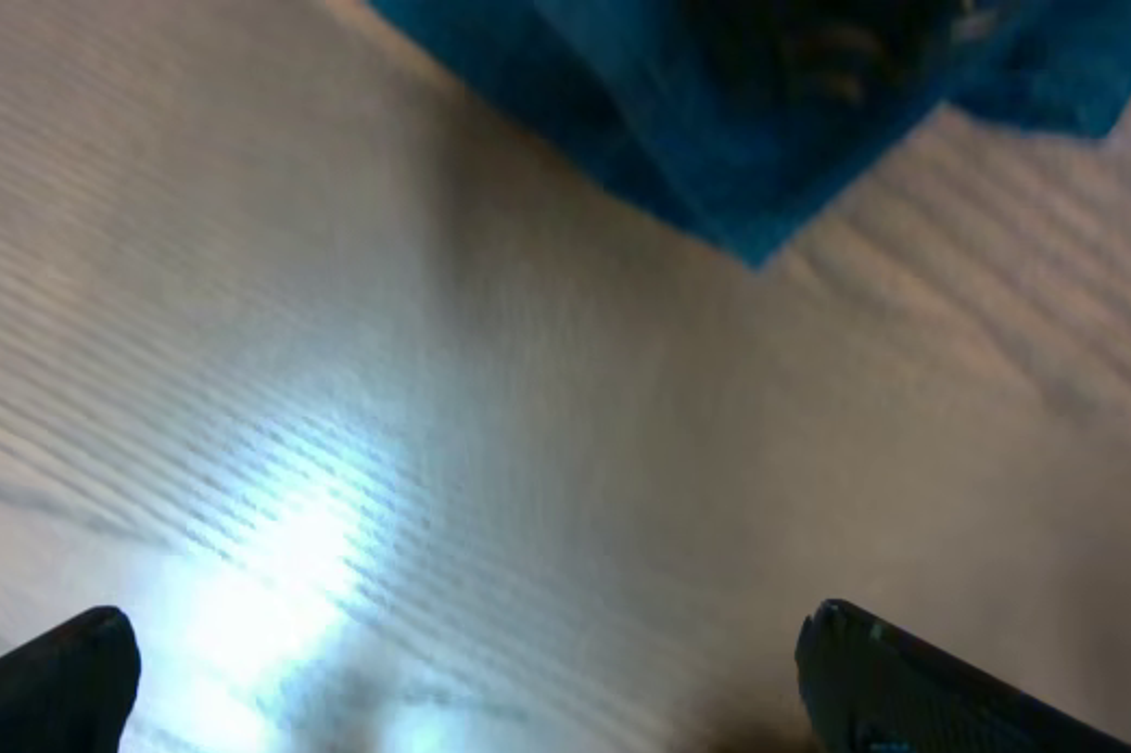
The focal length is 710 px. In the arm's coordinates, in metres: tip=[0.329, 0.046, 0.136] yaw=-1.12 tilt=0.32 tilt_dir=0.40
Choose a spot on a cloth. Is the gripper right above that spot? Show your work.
Cloth: pixel (591, 66)
Spot straight below the gripper: (460, 433)
Error right in the image ≈ 0.037 m
Error up in the image ≈ 0.114 m
Image right, in the arm's axes = (cos(yaw), sin(yaw)) = (cos(-1.12), sin(-1.12)) = (0.436, -0.900)
Image up, in the arm's axes = (-sin(yaw), cos(yaw)) = (0.900, 0.436)
Move = error right × image right + error up × image up = 0.037 × (0.436, -0.900) + 0.114 × (0.900, 0.436) = (0.119, 0.016) m
New position = tip + move = (0.329, 0.046) + (0.119, 0.016) = (0.448, 0.062) m
Distance to move = √(0.119² + 0.016²) = 0.120 m
Lined up (within 0.02 m)? 0.120 ≥ 0.02, so no
